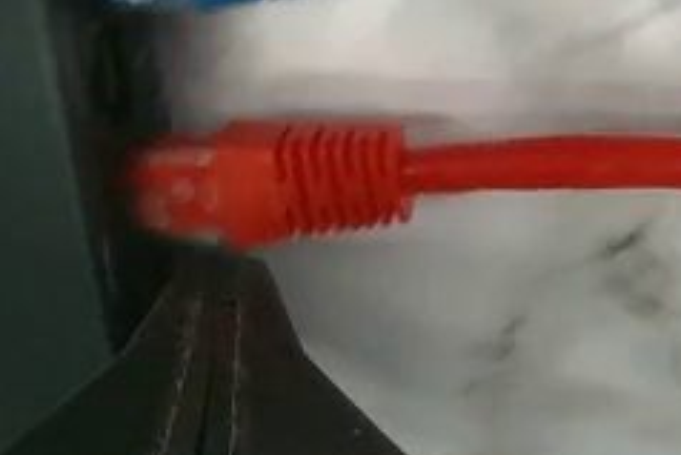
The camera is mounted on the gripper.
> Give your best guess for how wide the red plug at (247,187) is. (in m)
It measures about 0.013 m.
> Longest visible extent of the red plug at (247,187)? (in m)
0.033 m.
